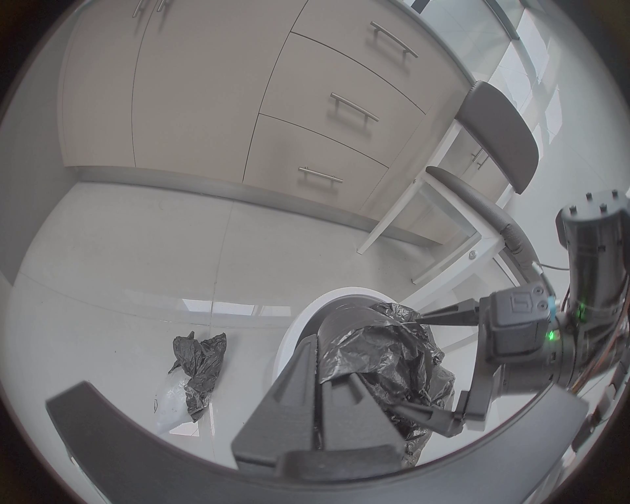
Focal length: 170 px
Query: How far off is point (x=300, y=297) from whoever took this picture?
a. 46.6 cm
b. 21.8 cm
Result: a
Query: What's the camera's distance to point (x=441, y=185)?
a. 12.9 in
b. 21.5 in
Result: a
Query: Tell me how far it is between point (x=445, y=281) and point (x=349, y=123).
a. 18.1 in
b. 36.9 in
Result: a
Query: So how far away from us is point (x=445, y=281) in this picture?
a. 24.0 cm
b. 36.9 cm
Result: a
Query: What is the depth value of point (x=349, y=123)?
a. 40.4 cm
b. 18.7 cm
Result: a
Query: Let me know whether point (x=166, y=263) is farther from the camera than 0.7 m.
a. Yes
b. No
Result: b
